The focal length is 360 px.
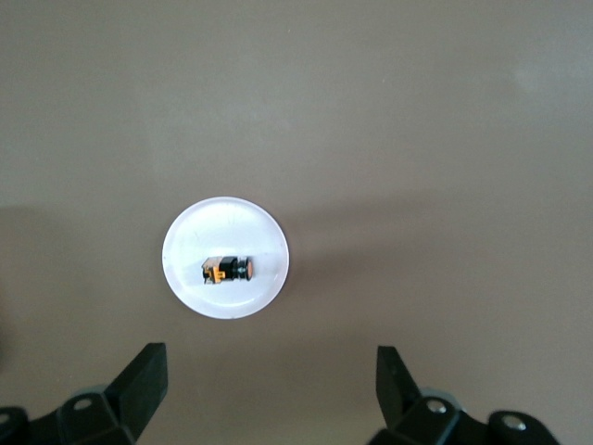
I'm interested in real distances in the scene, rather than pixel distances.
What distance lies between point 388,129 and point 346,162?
0.258 ft

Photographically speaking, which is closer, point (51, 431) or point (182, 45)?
point (51, 431)

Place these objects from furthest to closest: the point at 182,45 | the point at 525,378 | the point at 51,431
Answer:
the point at 525,378, the point at 182,45, the point at 51,431

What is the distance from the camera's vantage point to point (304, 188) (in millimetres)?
533

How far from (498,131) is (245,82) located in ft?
1.246

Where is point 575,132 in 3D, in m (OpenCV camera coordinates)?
(0.421, -0.140, 0.540)

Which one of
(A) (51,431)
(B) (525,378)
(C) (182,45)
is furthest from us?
(B) (525,378)

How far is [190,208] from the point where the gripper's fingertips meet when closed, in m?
0.382

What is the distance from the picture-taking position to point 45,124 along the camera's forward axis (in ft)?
1.632

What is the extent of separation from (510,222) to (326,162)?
0.307 m

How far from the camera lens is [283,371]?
581 mm

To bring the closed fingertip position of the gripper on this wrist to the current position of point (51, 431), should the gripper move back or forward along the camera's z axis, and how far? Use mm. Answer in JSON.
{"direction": "back", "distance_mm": 66}

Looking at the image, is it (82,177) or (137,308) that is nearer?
(82,177)

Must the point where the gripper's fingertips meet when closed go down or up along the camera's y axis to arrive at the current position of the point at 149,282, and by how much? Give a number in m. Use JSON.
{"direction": "down", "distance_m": 0.029}

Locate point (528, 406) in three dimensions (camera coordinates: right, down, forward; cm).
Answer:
(39.9, 31.6, 61.7)

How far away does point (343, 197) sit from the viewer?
53.8 centimetres

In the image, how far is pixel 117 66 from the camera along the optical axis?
1.606 ft

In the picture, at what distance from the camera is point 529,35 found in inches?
20.15

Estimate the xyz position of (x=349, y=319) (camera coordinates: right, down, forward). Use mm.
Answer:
(81, 152, 572)

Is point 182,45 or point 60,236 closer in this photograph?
point 182,45

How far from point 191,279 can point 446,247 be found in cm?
39.7

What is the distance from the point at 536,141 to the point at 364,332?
1.295 ft

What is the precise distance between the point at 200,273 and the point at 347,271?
226mm

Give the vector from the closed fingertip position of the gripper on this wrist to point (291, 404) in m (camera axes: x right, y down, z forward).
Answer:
(-0.002, 0.240, 0.429)

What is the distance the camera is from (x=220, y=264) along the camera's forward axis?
1.683 feet

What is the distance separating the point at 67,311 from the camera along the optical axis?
1.790 ft

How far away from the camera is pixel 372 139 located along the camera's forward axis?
1.725ft
